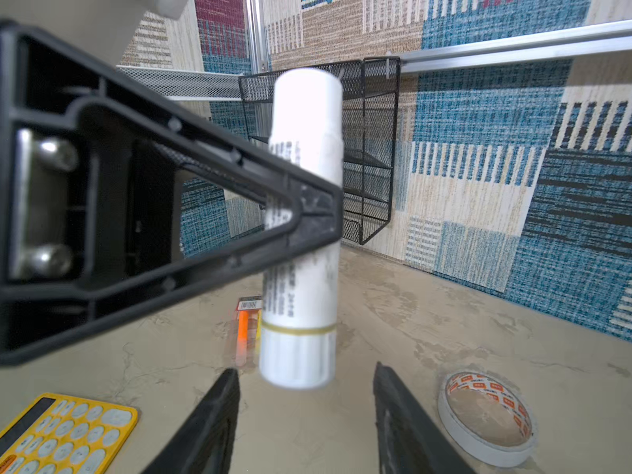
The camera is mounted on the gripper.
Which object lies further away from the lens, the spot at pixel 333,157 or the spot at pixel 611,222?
spot at pixel 611,222

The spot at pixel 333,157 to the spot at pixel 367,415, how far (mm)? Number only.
333

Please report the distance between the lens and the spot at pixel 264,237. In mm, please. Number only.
71

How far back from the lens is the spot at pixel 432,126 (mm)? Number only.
521

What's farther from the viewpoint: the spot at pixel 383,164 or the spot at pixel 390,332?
spot at pixel 383,164

